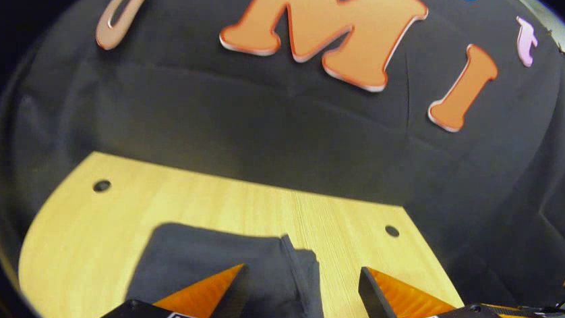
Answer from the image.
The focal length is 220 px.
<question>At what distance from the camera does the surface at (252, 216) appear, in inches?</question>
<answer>17.7 in</answer>
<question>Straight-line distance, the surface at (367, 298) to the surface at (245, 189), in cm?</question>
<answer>45.1 cm</answer>
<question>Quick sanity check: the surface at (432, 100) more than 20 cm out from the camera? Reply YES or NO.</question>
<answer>YES</answer>
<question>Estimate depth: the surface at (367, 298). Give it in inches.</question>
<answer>4.1 in</answer>
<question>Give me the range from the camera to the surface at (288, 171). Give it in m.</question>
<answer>0.531 m</answer>
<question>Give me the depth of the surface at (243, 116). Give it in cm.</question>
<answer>43.8 cm</answer>
